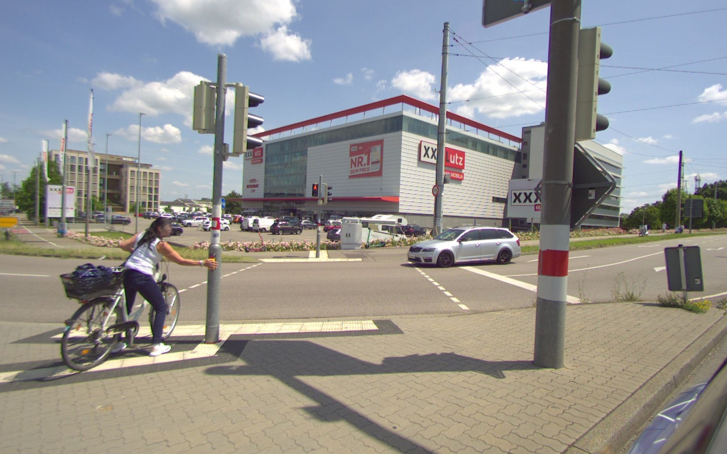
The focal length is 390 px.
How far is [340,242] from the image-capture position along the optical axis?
22162 mm

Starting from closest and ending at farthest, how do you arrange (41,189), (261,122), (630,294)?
(261,122) → (630,294) → (41,189)

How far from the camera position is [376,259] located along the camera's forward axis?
55.4 feet

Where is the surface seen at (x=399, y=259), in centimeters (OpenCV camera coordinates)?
(152, 134, 1674)

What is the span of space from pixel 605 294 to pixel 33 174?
76.1 meters

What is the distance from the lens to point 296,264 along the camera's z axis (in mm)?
14886

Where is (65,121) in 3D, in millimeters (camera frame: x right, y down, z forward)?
(-30423, -10390, 39214)

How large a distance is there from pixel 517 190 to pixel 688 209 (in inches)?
1588

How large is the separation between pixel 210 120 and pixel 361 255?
42.9 feet

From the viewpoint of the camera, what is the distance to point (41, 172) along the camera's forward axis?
58.7 metres

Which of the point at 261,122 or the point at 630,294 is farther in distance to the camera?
the point at 630,294

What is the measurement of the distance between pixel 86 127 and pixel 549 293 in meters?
30.6

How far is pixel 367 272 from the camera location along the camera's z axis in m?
12.2

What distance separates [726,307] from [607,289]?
8.19ft

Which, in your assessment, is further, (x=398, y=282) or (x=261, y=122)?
(x=398, y=282)

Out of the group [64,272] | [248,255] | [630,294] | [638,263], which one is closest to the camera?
[64,272]

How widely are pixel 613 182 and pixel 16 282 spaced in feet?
41.1

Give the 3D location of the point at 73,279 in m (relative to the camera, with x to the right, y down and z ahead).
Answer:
(-2.70, 0.47, 3.59)

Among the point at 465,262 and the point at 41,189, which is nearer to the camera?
the point at 465,262

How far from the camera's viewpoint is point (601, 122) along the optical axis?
164 inches

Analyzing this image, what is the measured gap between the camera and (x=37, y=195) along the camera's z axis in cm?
5667

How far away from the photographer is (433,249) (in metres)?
14.1

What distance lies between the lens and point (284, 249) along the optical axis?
21.1m
